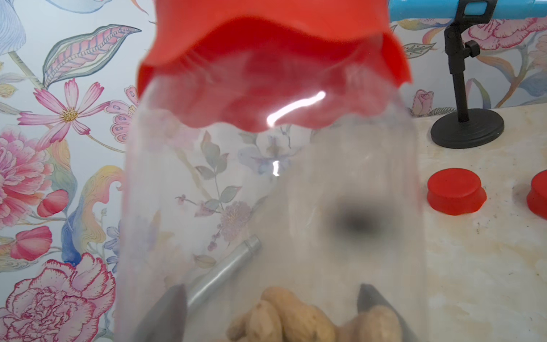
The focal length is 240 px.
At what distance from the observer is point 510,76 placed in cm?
50.6

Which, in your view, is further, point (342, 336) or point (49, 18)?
point (49, 18)

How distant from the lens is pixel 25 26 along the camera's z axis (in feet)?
1.052

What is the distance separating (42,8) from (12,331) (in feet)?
1.337

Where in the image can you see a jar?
(268, 213)

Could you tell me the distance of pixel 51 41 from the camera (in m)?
0.339

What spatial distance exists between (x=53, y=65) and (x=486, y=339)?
60.9 cm

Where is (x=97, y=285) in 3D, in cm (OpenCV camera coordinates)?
(-27.2, 16.5, 38.3)

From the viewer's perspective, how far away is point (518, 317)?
0.809 feet

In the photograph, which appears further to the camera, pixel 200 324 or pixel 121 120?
pixel 121 120

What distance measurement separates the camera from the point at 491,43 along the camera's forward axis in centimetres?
49.4

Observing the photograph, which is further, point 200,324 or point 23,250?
point 23,250

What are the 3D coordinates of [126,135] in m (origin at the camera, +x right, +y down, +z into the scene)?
(-0.245, -0.056, 0.406)

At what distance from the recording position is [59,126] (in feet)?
1.141

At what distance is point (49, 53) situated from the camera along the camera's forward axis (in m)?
0.338

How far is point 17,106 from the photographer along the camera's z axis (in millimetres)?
319

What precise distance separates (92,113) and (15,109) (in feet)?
0.272

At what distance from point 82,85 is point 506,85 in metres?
0.810
